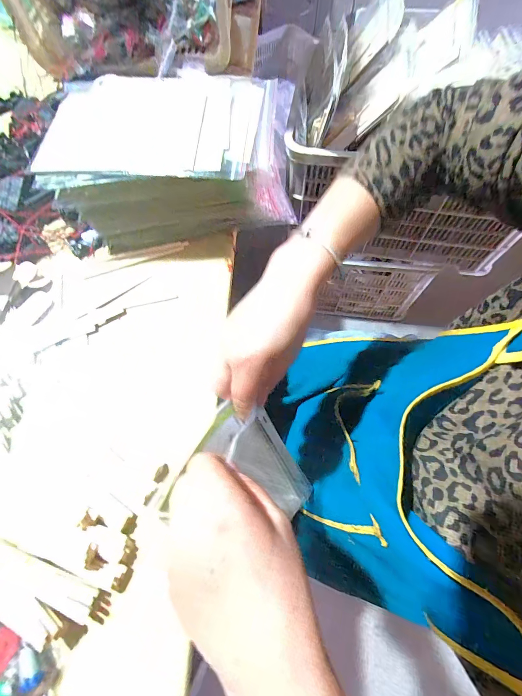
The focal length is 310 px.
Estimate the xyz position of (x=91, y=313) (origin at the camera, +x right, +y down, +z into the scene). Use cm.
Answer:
(-21.6, -4.4, 39.2)

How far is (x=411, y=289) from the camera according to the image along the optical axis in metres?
1.000

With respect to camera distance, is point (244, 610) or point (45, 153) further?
point (45, 153)

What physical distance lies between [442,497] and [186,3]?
83.0 centimetres

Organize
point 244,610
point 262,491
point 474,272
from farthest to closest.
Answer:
point 474,272, point 262,491, point 244,610

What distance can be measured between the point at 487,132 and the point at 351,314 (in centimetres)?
95.6

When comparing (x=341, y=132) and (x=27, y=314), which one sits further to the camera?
(x=341, y=132)

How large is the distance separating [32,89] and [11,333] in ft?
1.601

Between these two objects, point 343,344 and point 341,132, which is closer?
point 343,344

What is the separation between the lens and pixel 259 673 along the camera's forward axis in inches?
6.09

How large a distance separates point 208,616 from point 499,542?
19.0 cm

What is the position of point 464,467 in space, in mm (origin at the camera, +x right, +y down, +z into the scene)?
(158, 93, 239)

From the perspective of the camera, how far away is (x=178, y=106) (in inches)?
15.45

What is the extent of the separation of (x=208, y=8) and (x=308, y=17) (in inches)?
83.93

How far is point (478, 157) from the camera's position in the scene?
239 millimetres

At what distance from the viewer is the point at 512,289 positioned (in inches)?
9.61

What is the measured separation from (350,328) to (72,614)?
3.603ft

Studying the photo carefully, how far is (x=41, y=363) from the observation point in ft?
1.212

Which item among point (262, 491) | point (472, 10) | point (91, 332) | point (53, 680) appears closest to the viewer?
point (262, 491)

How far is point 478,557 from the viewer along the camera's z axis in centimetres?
21.0

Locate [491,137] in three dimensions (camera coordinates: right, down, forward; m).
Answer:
(0.173, -0.158, 0.230)

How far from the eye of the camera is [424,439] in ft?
0.876

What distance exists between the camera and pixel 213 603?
164 mm
